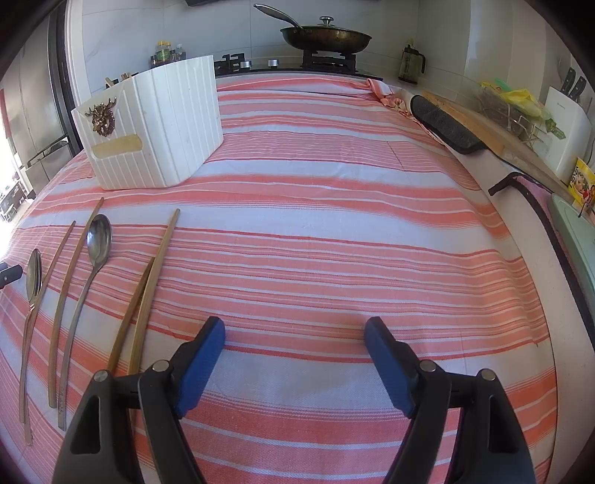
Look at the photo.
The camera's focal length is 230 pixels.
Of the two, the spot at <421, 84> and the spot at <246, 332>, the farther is the spot at <421, 84>.
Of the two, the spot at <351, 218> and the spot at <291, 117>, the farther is the spot at <291, 117>.
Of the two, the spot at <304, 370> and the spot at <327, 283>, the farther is the spot at <327, 283>.
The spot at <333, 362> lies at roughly 107 mm from the camera.
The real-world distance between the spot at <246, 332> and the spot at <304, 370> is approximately 37 mm.
